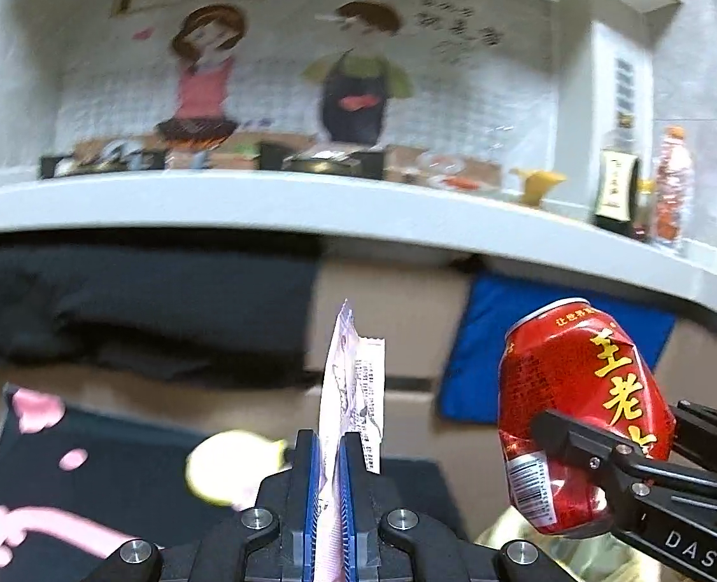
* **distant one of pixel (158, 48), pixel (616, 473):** pixel (158, 48)
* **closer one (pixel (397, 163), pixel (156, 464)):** pixel (156, 464)
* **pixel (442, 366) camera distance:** 18 in
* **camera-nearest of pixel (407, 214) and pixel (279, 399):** pixel (407, 214)
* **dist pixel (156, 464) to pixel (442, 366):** 14 in
